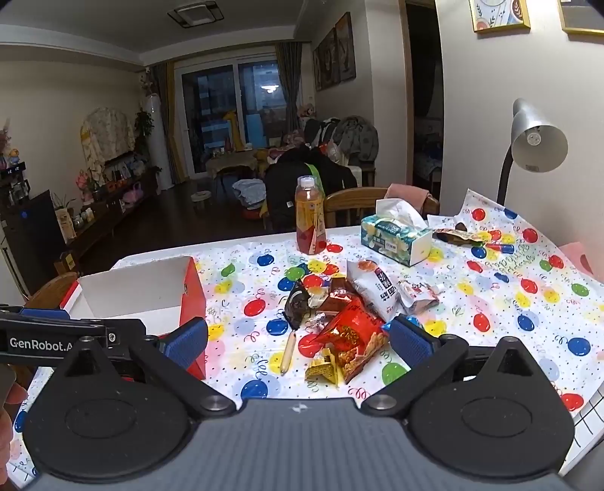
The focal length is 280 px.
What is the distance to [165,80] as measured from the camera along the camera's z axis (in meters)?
3.77

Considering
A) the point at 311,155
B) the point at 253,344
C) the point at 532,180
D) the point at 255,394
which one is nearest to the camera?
the point at 255,394

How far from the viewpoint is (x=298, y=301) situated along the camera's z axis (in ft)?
1.50

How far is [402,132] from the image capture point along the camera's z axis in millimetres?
2040

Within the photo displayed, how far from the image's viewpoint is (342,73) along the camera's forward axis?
2482 millimetres

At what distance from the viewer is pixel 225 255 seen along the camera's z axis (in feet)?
2.32

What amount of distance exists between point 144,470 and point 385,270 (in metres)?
0.60

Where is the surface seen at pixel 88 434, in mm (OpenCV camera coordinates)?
(-42, 36, 36)

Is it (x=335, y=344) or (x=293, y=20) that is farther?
(x=293, y=20)

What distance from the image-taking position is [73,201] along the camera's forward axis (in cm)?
232.8

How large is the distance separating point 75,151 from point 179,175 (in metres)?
2.23

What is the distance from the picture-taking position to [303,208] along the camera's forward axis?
63.2 centimetres

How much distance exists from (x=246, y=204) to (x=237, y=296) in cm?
226.4

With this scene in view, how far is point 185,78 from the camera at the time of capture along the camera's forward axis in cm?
396.7

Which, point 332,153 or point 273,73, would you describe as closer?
point 332,153

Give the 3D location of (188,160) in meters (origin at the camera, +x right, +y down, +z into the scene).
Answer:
(-1.971, -1.651, 4.625)

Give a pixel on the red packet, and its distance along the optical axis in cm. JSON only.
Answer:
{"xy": [349, 336], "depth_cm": 37.1}

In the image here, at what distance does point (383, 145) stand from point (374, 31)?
0.97 m
